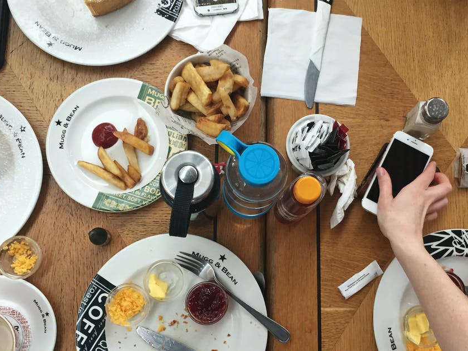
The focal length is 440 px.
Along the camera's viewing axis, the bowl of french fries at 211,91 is 65.2 cm out.
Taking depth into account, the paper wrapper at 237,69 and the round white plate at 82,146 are 27.2 cm apart.
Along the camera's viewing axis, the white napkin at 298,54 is 73.4 cm out.
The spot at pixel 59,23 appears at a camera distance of 71.1 cm.
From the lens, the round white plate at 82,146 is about 69.4 cm away.
